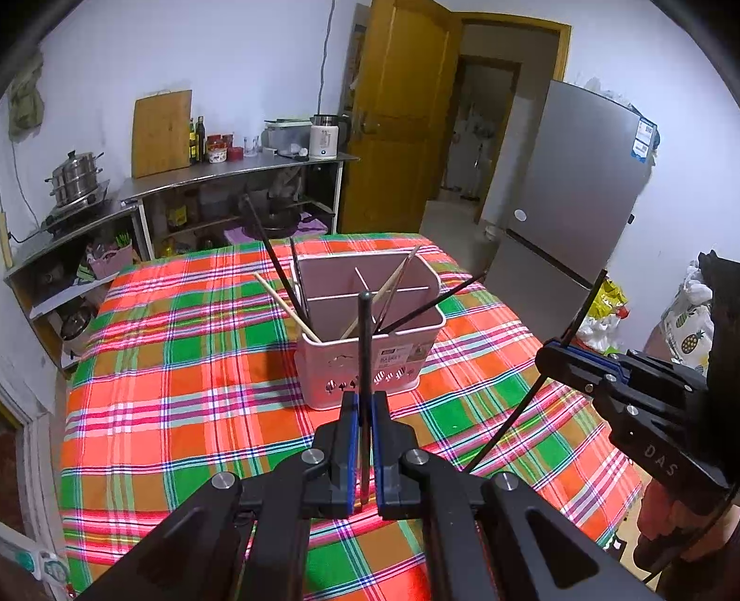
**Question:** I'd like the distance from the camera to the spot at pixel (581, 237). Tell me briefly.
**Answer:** It's about 3.1 ft away.

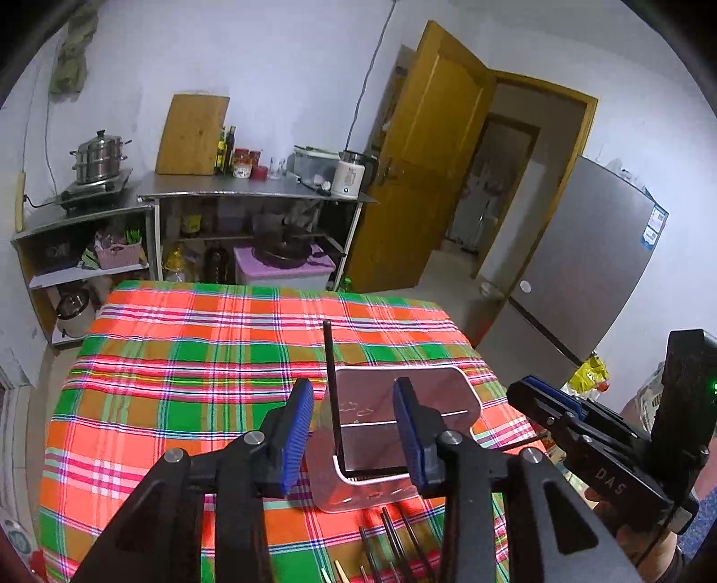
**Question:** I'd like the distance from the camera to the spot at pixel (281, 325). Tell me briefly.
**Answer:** It's about 1.5 ft away.

